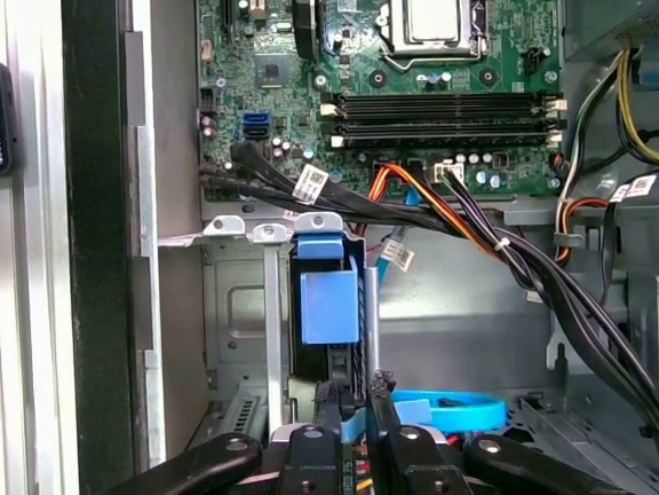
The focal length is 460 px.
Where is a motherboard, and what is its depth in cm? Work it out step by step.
Position in the image: (352, 59)
Endpoints: (200, 71), (558, 71)
Apparent size = 558 - 200 = 358 px
Actual size ≈ 24.3 cm
Depth = focal length · actual size / apparent size = 460 · 24.3 / 358 = 31.2 cm
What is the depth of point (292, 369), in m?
0.170
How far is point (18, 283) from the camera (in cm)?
32.0
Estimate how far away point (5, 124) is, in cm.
30.5
